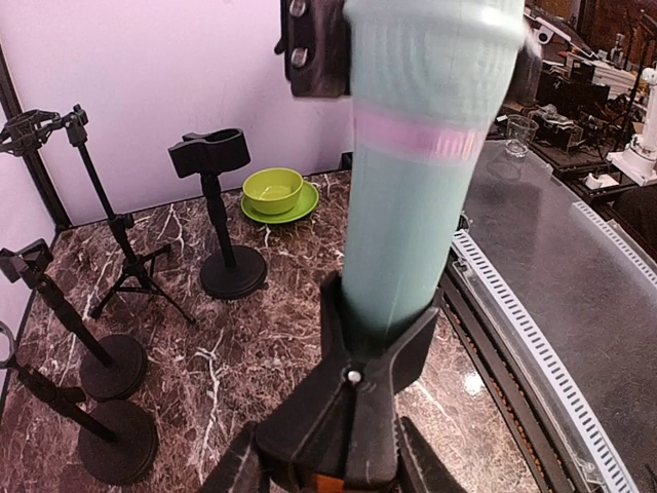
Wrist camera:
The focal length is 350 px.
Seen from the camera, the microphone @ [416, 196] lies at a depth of 8.6 centimeters.
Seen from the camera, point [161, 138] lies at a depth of 69.1 centimeters.
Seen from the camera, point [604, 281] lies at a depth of 49.2 centimeters.
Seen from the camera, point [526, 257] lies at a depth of 55.1 centimeters.
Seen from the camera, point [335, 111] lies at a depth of 75.5 centimeters.
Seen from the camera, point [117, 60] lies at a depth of 55.3 centimeters.
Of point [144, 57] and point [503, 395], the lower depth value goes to point [503, 395].
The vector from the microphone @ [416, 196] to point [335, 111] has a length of 73.1 centimeters.
